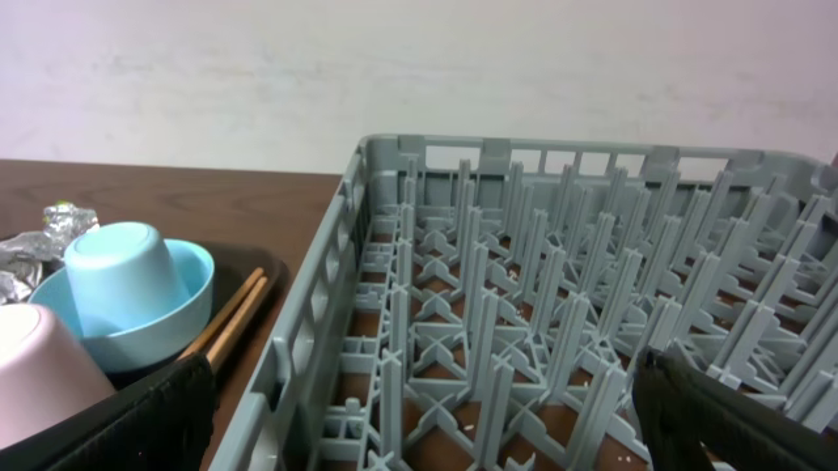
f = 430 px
The small light-blue bowl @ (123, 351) is at a depth of 28.1 cm.
The lateral shift required before the jaws line up with the small light-blue bowl is 19.6 cm left.
